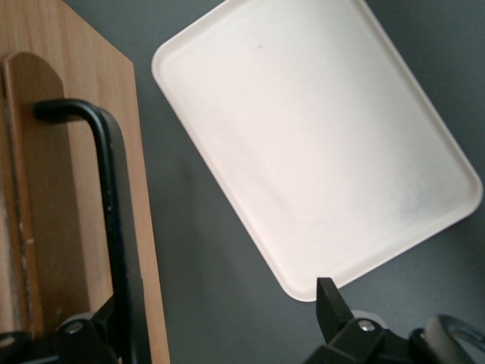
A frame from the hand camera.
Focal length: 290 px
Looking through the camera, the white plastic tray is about 37 centimetres away.
